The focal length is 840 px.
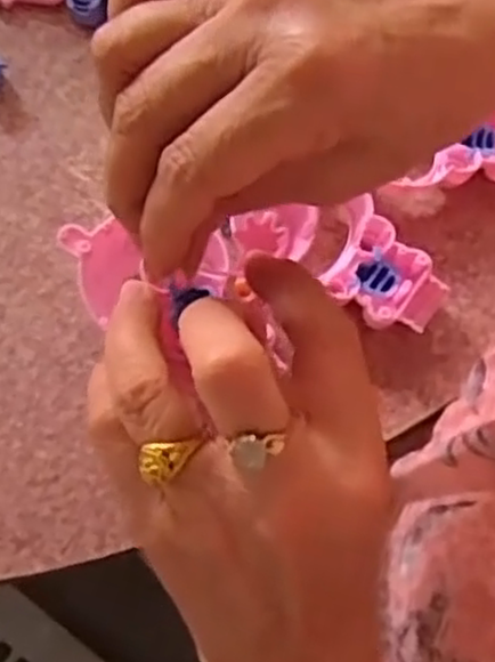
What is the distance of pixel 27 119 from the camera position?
15.33 inches

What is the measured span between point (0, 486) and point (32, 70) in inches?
7.95

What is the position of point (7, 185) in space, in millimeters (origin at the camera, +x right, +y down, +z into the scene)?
(-110, -67, 377)

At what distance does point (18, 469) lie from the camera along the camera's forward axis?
333 millimetres

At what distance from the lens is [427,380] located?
35.5 cm

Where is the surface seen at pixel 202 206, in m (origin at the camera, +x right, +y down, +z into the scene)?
(-0.012, -0.034, 0.224)

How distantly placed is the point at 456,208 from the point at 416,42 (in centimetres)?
16.8

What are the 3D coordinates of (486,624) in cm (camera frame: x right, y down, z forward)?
(8.0, 9.9, 29.3)

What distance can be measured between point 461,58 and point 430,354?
0.15 metres

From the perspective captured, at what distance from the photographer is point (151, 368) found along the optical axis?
0.23 metres

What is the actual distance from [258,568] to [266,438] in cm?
4.6

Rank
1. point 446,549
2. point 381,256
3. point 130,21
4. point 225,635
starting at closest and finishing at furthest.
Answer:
point 130,21 → point 225,635 → point 446,549 → point 381,256

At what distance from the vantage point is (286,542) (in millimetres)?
230

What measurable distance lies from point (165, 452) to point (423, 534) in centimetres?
14.6

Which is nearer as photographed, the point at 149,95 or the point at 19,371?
the point at 149,95

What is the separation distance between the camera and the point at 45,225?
370 mm

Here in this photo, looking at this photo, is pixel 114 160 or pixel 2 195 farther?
pixel 2 195

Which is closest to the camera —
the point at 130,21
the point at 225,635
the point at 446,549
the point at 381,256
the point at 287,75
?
the point at 287,75

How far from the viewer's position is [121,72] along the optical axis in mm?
227

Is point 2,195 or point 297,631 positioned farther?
point 2,195

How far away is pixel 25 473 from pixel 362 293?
15.4 cm

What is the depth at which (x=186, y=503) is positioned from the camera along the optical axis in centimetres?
23.1

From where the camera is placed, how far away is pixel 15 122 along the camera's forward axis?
388mm
